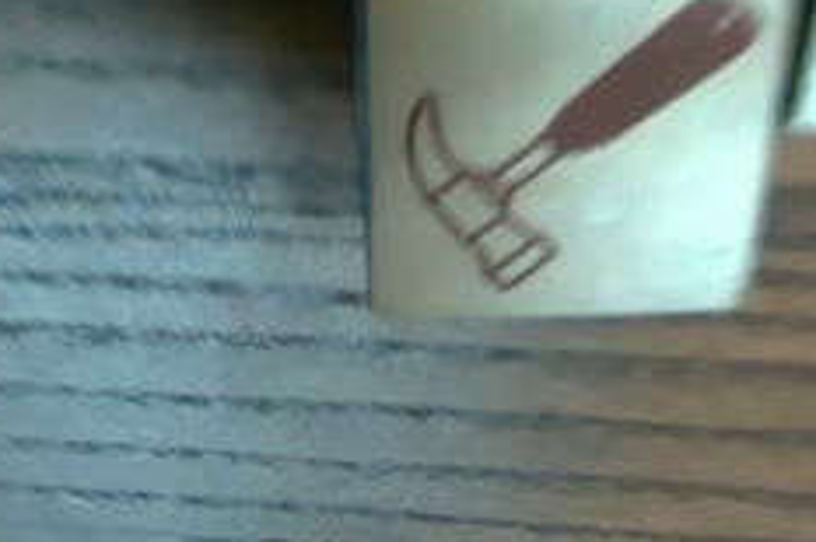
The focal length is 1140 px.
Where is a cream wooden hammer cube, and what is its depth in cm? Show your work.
Position in the image: (576, 1)
Edges: (365, 100), (778, 93)
Span in pixels = √((778 - 365)² + (100 - 93)²) = 413 px
Physical span ≈ 3.0 cm
Depth = focal length × physical span / span in pixels = 1140 × 3.0 / 413 = 8.3 cm
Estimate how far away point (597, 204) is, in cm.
8.6
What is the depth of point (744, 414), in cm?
13.4
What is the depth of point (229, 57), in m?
0.114
